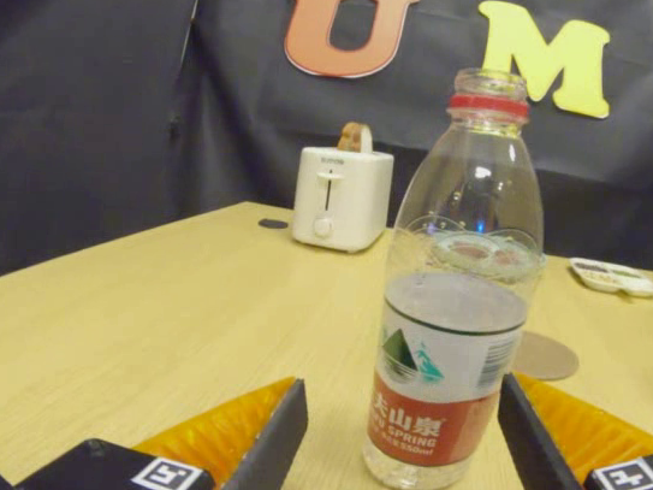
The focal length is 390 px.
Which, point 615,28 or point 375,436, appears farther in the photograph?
point 615,28

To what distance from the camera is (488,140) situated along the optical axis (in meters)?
0.129

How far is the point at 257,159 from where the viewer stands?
930mm

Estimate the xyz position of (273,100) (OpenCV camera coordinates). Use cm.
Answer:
(-14.3, -39.9, 88.5)

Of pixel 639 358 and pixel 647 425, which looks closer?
pixel 647 425

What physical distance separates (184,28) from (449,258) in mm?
990

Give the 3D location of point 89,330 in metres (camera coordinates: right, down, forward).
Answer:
(-0.227, 0.092, 0.302)

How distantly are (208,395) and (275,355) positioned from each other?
0.080 m

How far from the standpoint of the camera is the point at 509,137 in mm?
129

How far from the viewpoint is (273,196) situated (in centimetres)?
95.7

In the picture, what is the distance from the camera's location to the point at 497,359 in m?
0.136

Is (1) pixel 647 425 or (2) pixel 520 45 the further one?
(2) pixel 520 45

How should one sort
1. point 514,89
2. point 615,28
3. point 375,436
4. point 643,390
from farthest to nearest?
point 615,28, point 643,390, point 375,436, point 514,89

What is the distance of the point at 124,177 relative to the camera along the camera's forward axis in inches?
32.14

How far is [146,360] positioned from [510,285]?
0.282 m

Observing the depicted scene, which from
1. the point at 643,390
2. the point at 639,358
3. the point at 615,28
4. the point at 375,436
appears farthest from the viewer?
the point at 615,28

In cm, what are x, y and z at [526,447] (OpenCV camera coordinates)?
(6.1, 7.9, 9.9)

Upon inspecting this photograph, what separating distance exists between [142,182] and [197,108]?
10.24 inches

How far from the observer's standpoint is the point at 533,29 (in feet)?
2.289

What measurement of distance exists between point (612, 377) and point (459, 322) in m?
0.284

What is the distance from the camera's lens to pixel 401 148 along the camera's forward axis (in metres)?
0.845

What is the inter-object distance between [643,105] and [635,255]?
0.445m

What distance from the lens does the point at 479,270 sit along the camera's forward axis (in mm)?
127
